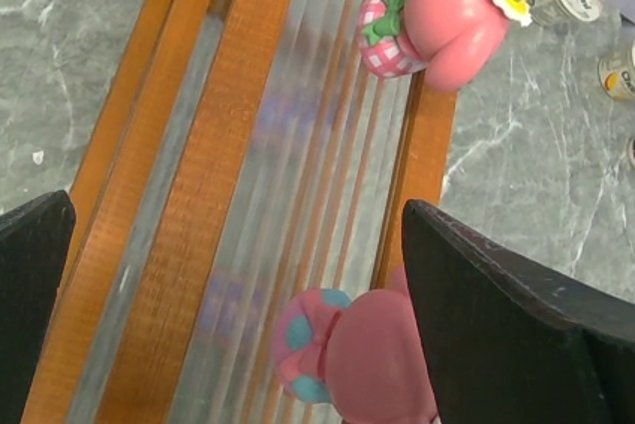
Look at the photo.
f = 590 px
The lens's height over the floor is 467 mm.
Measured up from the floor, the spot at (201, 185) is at 293 mm.
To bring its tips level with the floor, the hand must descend 330 mm.
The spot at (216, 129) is 293 mm above the floor.
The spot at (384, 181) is 286 mm above the floor.
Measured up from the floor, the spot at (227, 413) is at 277 mm.
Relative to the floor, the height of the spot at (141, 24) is 20 mm.
